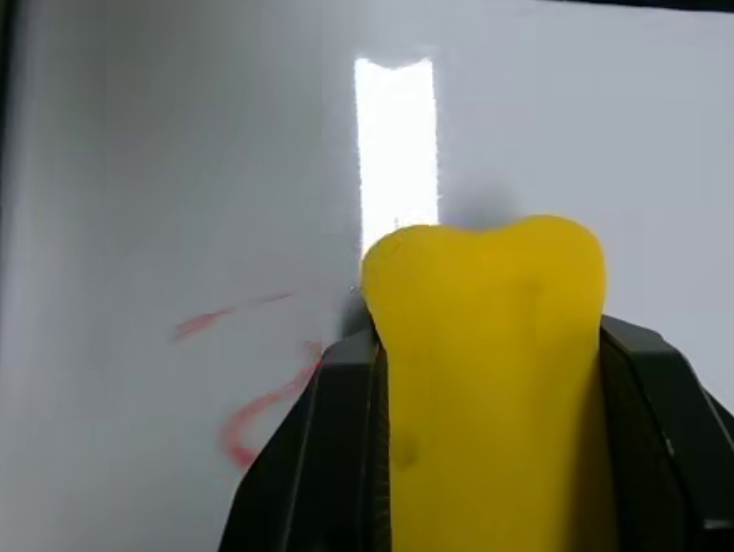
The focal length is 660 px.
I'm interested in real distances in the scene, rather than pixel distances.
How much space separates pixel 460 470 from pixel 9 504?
0.220 ft

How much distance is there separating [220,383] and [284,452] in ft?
0.122

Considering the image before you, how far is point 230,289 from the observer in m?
0.110

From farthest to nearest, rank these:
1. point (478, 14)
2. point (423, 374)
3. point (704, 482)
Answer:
point (478, 14)
point (423, 374)
point (704, 482)

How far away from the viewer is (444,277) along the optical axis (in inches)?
3.70

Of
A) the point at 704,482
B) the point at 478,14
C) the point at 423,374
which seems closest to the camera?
the point at 704,482

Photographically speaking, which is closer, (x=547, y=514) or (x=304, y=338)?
(x=547, y=514)

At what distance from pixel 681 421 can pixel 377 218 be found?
0.062 meters

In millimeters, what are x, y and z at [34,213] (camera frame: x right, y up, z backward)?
(-52, 10, -107)

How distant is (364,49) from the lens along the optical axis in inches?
4.73

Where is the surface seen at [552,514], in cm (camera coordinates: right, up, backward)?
(2.2, -2.9, -7.8)

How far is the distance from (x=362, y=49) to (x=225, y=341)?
0.188ft

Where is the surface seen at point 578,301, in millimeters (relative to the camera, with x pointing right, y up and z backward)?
(30, -4, -91)

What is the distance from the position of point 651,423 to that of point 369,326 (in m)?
0.044

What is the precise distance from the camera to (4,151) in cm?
10.8

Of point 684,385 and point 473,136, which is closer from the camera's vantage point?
point 684,385

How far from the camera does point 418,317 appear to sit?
0.300ft

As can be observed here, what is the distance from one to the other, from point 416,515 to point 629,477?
2.6 cm

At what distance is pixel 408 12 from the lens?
0.401 ft

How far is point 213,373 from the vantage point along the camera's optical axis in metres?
0.106

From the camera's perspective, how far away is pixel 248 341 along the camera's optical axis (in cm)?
10.8

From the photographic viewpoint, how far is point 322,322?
11.0 centimetres
